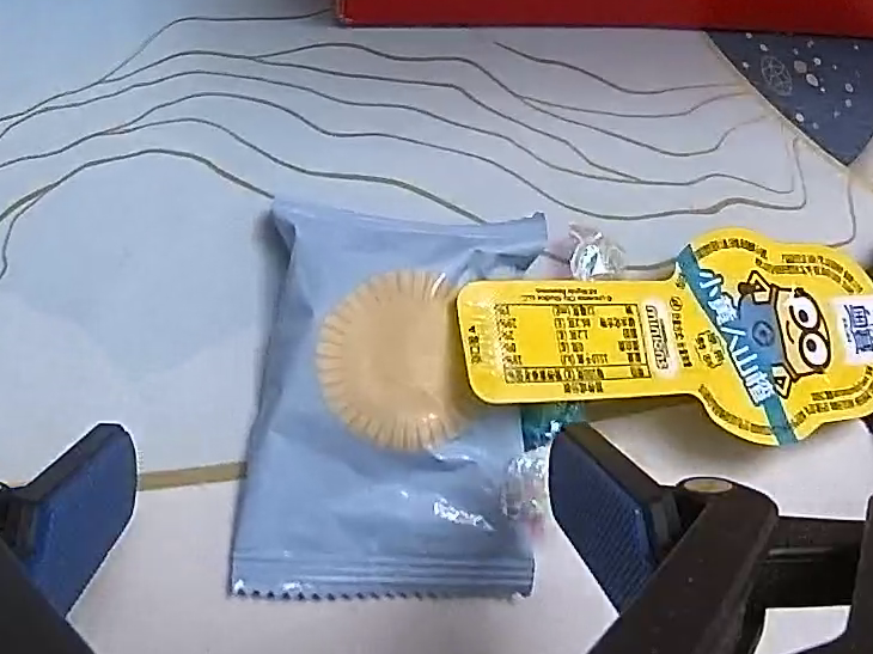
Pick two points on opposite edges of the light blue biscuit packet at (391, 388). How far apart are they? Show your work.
True size: about 8.3 cm
Opposite edges: (380, 598), (400, 219)
Apparent size = sqrt((400 - 380)^2 + (598 - 219)^2) = 380 px
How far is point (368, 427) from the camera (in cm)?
17.6
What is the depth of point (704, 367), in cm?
18.3
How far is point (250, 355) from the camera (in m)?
0.195
